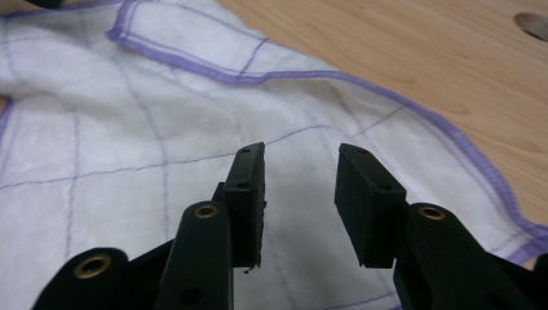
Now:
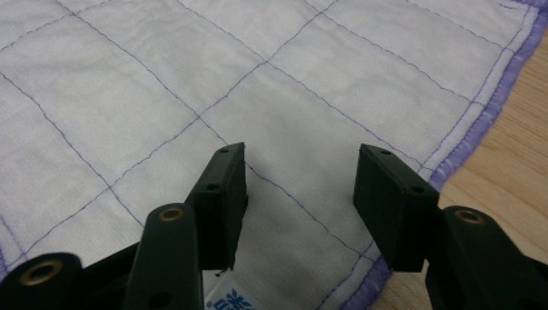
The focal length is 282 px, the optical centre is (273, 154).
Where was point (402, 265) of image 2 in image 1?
on the gripper
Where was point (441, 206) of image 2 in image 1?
on the gripper
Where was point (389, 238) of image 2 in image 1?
on the gripper
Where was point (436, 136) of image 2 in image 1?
hidden
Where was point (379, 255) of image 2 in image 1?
on the gripper
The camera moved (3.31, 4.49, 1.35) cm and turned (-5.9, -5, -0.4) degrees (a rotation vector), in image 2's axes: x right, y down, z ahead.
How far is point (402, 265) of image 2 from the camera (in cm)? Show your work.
In image 1: it moves with the camera, so can't triangulate
Depth ≈ 7.2 cm
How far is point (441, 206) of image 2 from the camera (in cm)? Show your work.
In image 1: it moves with the camera, so can't triangulate
Depth ≈ 11.1 cm
